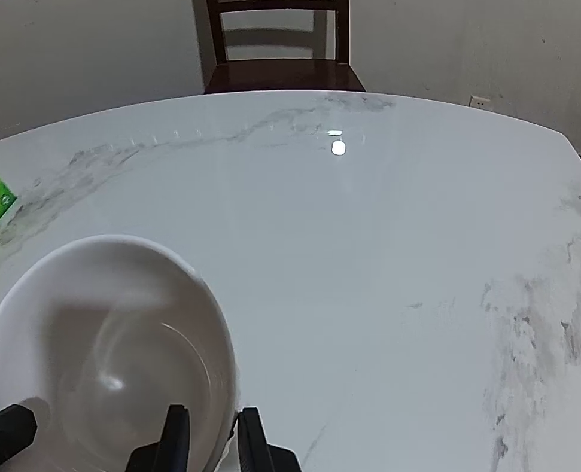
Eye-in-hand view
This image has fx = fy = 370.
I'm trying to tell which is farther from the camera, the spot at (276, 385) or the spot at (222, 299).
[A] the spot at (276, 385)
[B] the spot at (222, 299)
[B]
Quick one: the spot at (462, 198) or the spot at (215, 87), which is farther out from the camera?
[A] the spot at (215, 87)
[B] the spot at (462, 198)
[A]
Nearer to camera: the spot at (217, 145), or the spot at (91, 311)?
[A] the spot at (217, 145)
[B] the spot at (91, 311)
[B]
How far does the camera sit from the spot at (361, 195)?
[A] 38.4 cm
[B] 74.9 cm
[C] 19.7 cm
[A]
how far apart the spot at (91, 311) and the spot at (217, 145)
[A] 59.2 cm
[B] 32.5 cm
[B]
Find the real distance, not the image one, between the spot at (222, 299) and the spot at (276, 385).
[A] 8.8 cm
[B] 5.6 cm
[A]
